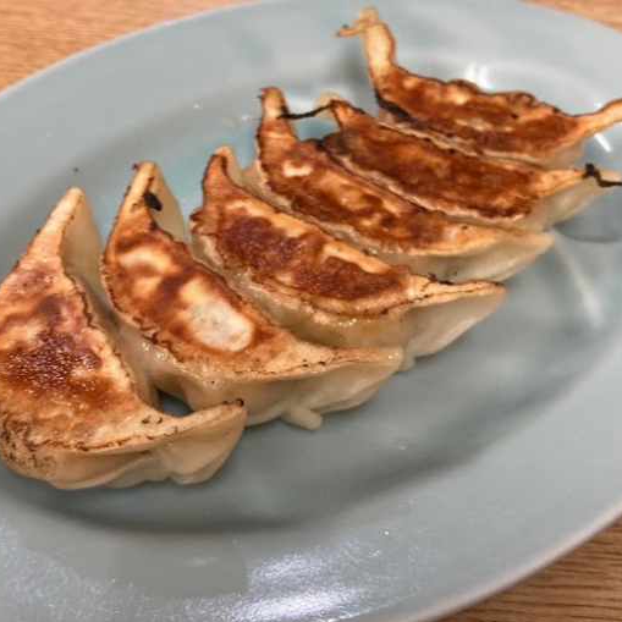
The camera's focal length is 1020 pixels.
Camera-to-gyoza dumpling at [326, 276] range in centimetres? Just the number. 25
